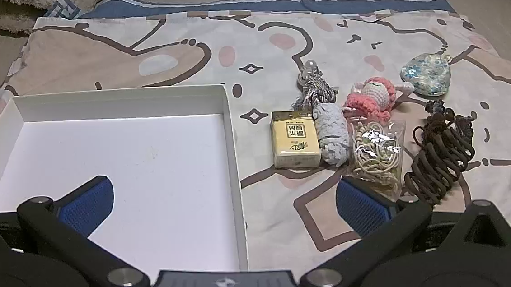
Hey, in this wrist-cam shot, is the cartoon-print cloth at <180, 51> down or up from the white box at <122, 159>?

up

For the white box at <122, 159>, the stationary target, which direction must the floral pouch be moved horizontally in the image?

left

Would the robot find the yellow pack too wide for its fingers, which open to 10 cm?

no

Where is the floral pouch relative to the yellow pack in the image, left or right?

right

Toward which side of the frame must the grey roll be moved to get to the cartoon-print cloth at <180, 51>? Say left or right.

left

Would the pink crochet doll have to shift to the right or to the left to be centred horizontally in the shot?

left

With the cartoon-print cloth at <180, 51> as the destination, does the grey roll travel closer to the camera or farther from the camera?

farther

